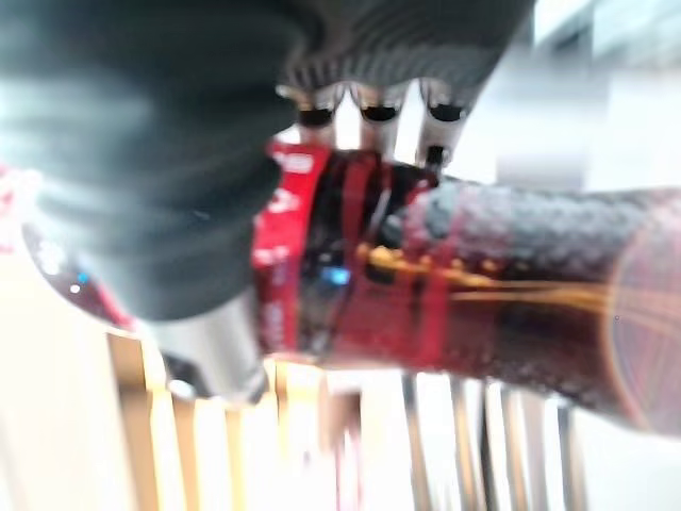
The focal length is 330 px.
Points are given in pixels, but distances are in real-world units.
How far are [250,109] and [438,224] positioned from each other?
54 mm

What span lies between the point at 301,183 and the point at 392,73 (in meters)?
0.033

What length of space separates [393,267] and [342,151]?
0.039 m

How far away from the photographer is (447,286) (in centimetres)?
8.1

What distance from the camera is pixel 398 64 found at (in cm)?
7.3

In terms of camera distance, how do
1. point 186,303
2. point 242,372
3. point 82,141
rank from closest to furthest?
1. point 82,141
2. point 186,303
3. point 242,372

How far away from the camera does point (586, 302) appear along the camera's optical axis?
0.254 feet

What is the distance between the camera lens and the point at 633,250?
0.247 ft

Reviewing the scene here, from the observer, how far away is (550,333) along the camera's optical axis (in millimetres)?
79

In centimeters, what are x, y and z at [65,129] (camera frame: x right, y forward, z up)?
(-3.3, 4.2, 1.8)

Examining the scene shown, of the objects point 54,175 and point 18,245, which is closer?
point 54,175

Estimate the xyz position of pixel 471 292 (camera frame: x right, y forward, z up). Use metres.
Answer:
(0.035, 0.080, -0.005)

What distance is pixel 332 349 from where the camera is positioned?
94 mm

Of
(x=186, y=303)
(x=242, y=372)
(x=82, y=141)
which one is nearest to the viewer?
(x=82, y=141)

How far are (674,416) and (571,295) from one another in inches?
1.71

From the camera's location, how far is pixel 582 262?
7.8cm

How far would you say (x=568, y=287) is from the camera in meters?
0.079

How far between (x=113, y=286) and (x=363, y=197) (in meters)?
0.060

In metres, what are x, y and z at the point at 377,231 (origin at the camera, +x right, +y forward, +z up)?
(0.013, 0.086, 0.010)

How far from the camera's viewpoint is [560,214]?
82mm

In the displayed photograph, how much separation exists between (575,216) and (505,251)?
19mm

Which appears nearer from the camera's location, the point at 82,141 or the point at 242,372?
the point at 82,141

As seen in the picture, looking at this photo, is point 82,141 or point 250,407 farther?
point 250,407
